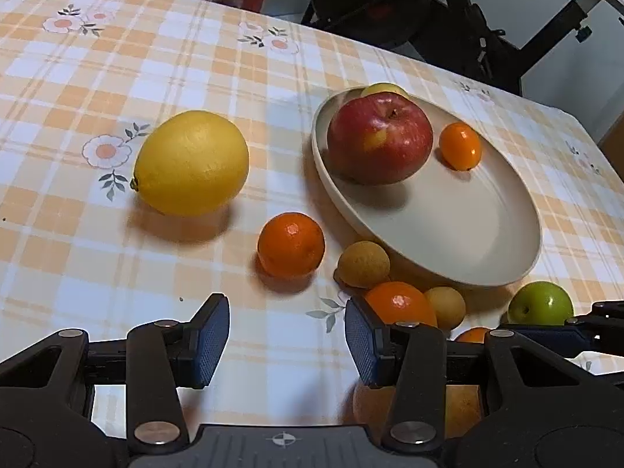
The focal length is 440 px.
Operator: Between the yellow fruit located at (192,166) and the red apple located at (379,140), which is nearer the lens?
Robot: the yellow fruit
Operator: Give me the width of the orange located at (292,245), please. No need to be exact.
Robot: 3 cm
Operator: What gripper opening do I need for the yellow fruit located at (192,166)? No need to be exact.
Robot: 6 cm
